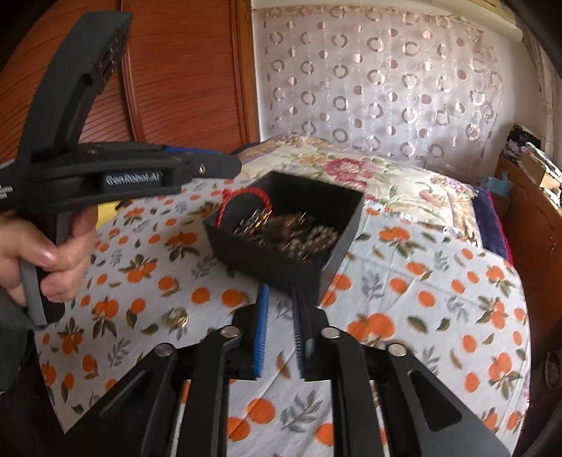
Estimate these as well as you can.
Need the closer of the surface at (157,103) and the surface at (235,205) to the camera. the surface at (235,205)
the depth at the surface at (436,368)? 122 mm
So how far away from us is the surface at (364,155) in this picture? 1168 mm
